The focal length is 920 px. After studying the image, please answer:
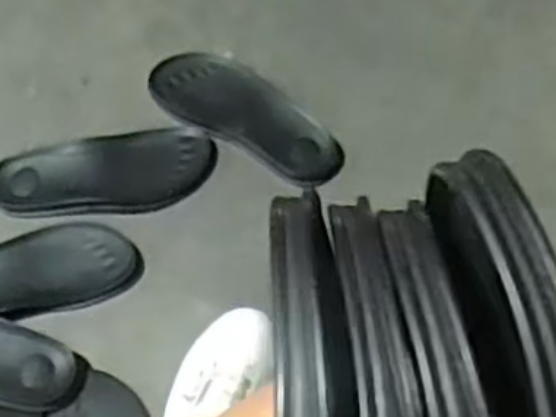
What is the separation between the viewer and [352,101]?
1.032 meters

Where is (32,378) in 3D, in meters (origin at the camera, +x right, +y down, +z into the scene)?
(-0.228, 0.158, 0.846)

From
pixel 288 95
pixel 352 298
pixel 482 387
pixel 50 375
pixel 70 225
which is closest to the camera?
pixel 482 387

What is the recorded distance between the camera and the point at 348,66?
1.055 m

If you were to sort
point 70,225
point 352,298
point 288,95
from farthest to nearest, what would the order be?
point 288,95, point 70,225, point 352,298

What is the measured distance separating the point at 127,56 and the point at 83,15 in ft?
0.290

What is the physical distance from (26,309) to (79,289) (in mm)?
57

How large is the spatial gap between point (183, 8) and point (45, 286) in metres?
0.368

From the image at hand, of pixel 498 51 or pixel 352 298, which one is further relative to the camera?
pixel 498 51

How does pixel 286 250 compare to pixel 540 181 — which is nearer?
pixel 286 250

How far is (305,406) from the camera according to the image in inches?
8.62

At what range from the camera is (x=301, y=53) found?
106.6 cm

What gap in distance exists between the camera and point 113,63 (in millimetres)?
1051

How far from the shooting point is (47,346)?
2.824 feet

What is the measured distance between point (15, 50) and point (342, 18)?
386mm

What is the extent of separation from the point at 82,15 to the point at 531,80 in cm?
52.5

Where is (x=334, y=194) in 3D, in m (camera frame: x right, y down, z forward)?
(0.060, -0.015, 0.974)

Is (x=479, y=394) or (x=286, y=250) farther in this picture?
(x=286, y=250)

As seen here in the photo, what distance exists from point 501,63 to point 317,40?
20.9cm

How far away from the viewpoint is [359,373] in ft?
0.733

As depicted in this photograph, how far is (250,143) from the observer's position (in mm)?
983

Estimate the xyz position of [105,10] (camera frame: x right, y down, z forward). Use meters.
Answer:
(-0.204, -0.235, 1.087)

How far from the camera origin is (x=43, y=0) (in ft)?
3.649
